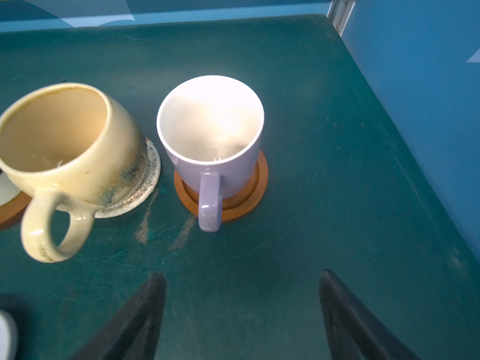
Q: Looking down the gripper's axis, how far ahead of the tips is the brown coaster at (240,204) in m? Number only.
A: 0.121
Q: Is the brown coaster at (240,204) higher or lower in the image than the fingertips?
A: higher
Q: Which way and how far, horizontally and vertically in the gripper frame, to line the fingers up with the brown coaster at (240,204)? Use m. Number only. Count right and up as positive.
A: 0.006, -0.047
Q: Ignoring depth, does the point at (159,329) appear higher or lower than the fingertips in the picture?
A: lower
